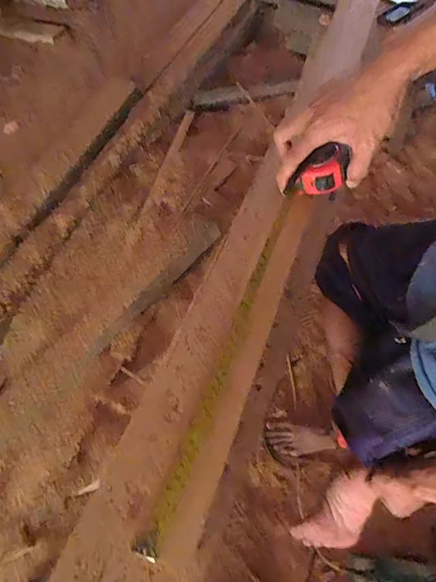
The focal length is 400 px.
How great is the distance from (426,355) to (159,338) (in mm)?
867

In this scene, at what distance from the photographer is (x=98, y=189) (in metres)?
1.418

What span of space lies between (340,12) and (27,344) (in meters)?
1.396

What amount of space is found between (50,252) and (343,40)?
46.04 inches

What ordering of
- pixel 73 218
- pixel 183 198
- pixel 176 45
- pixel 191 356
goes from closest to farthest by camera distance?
pixel 191 356, pixel 73 218, pixel 183 198, pixel 176 45

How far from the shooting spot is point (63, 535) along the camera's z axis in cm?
95.6

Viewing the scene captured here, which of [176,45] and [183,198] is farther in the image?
[176,45]

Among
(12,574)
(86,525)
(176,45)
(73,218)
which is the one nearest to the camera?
(86,525)

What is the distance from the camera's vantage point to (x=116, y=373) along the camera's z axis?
3.695 ft

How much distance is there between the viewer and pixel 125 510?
40.8cm

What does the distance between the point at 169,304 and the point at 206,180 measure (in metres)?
0.582

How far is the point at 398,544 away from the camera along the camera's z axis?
0.988 metres

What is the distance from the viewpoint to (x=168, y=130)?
1.688m

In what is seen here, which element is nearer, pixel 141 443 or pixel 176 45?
pixel 141 443

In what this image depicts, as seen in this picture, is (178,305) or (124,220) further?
(124,220)

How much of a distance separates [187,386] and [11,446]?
0.740 m

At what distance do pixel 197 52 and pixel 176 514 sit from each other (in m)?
2.059

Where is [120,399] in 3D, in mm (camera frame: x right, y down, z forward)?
(-269, 299, 1096)

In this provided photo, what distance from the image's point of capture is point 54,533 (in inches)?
37.75

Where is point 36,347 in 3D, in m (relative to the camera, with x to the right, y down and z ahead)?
(-0.550, 0.170, 1.199)

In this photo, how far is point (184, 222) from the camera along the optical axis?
1347 millimetres

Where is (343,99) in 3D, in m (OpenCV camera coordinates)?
(0.127, -0.195, 0.402)

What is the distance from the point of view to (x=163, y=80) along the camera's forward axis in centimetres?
163.5
